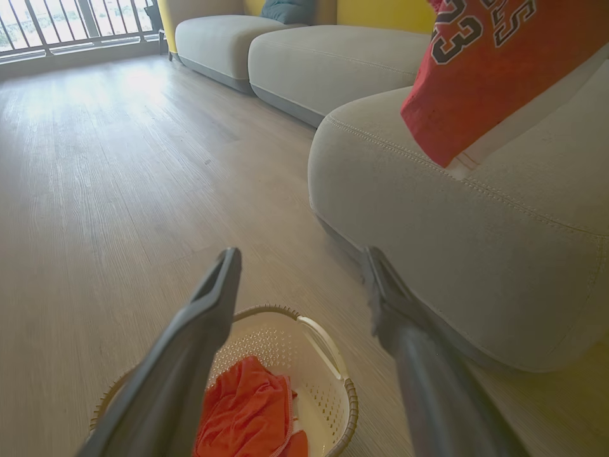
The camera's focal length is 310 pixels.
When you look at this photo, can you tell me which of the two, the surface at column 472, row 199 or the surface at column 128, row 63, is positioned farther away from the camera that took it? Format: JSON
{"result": "surface at column 128, row 63"}
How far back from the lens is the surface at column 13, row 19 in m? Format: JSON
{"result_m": 2.30}
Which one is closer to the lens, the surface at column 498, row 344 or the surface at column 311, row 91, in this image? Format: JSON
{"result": "surface at column 498, row 344"}
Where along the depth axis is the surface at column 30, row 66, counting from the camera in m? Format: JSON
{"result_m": 2.45}
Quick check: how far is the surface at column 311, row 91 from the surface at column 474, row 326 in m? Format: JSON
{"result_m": 1.06}
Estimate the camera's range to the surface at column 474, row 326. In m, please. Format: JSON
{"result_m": 0.45}
